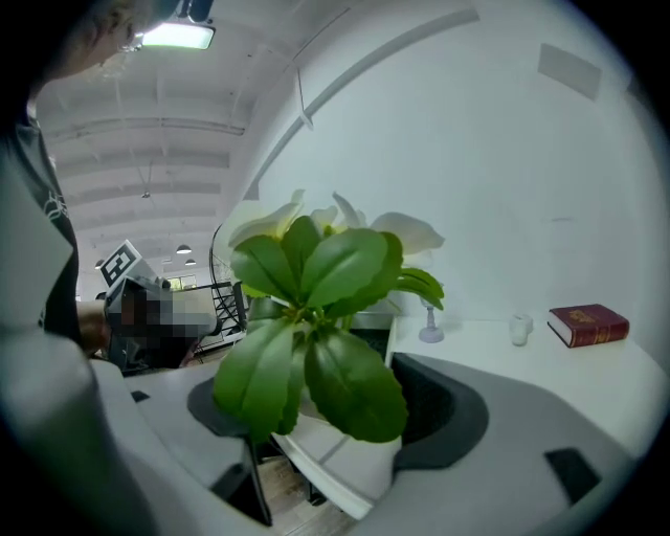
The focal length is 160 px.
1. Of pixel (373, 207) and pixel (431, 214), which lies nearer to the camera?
pixel (431, 214)
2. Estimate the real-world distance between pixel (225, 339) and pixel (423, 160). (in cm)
294.2 centimetres
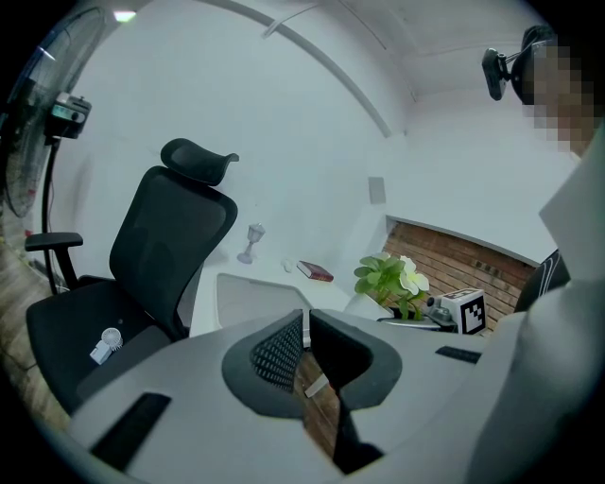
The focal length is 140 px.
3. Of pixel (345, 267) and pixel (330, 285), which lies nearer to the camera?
pixel (330, 285)
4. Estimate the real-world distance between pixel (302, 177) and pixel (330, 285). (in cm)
69.6 centimetres
